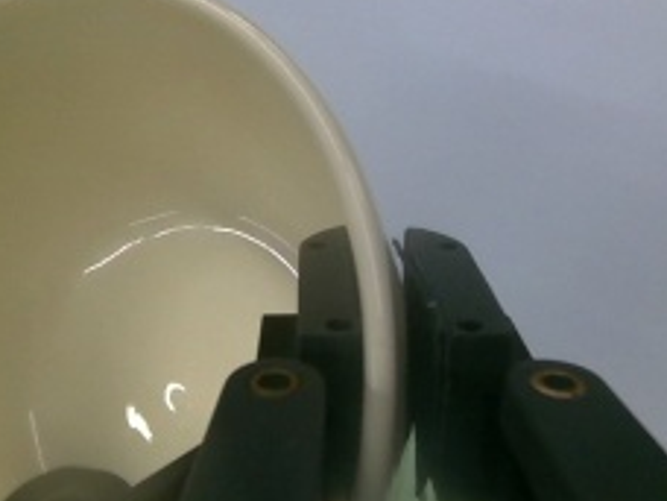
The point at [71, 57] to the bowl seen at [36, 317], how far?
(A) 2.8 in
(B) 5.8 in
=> (A) 2.8 in
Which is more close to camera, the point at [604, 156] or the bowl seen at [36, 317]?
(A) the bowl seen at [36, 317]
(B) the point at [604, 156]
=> (A) the bowl seen at [36, 317]
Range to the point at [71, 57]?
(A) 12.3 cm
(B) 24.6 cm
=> (A) 12.3 cm
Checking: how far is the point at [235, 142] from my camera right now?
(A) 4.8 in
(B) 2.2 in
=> (A) 4.8 in
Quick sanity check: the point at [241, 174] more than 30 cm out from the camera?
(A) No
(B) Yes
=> (A) No
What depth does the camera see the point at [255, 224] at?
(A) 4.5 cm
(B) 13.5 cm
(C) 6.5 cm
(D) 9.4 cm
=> (B) 13.5 cm
